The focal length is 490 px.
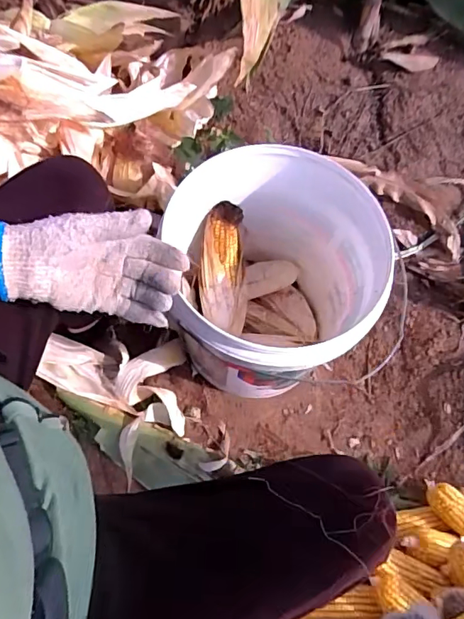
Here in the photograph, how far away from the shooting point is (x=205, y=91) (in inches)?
36.11

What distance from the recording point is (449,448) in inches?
35.74

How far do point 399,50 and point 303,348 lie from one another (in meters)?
0.815

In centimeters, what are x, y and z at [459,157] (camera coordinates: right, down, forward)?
(48.5, -32.5, 105.5)

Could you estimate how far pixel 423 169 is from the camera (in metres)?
1.061

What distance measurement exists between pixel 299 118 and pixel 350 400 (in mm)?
599

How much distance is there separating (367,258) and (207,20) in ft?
2.297

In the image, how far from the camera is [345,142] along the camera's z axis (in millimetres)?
1067

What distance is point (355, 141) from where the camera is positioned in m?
1.068

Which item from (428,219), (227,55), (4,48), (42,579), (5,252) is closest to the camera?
(42,579)

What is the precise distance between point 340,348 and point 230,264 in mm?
255

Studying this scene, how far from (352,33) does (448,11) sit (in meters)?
0.248

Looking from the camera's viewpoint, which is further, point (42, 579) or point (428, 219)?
point (428, 219)

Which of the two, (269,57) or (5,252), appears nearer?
(5,252)

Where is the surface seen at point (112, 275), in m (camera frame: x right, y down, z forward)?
(-0.116, -0.033, 0.481)

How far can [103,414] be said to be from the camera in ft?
2.784

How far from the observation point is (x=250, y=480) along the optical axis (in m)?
0.462

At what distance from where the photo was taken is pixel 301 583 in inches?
15.84

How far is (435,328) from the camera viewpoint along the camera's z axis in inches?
36.59

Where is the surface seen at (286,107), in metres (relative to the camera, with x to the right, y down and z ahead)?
(0.116, -0.431, 1.055)

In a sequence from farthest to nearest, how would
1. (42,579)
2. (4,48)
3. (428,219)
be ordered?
(428,219) → (4,48) → (42,579)

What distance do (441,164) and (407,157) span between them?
0.073 meters

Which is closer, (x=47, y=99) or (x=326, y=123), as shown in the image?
(x=47, y=99)
